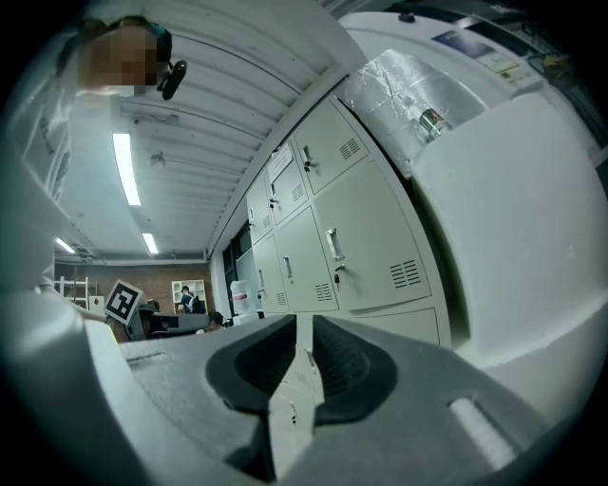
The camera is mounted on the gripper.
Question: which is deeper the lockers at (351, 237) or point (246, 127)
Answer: point (246, 127)

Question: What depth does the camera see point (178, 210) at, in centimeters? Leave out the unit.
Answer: 230.8

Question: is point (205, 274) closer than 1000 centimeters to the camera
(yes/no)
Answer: Yes

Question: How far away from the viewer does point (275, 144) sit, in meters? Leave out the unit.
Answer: 1.543

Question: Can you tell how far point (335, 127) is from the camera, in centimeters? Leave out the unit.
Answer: 48.5

